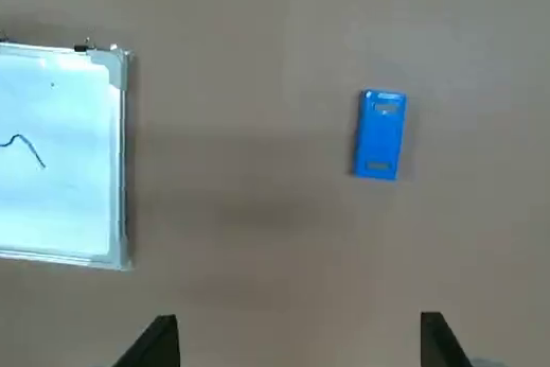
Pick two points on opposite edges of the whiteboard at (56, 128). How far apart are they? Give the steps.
True size ≈ 29.4 cm
Opposite edges: (56, 49), (56, 261)
Size in pixels = 261 − 49 = 212 px
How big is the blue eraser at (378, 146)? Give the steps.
True size ≈ 10.6 cm
Opposite edges: (375, 177), (384, 91)
Size in pixels = √((384 − 375)² + (177 − 91)²) = 86 px
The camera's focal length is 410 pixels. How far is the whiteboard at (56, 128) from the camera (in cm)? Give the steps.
Distance from the camera = focal length × true size / size in pixels = 410 × 29.4 / 212 = 56.9 cm
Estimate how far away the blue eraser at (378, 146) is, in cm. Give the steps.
Distance from the camera = focal length × true size / size in pixels = 410 × 10.6 / 86 = 50.5 cm
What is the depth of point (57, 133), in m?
0.544
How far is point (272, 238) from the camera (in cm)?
57.1
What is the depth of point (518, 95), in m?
0.523
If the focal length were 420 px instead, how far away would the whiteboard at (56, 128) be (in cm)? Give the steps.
Distance from the camera = focal length × true size / size in pixels = 420 × 29.4 / 212 = 58.2 cm
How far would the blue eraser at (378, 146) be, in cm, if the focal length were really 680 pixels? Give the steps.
Distance from the camera = focal length × true size / size in pixels = 680 × 10.6 / 86 = 83.8 cm
